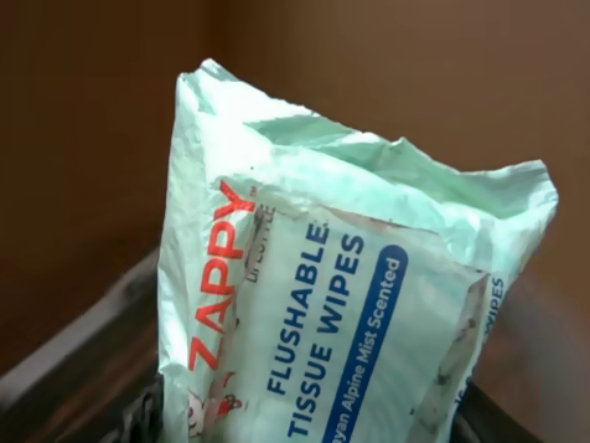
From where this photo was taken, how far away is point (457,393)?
65 millimetres
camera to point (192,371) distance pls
70 millimetres
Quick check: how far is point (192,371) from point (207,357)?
4 millimetres
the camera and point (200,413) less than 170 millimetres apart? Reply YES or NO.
YES
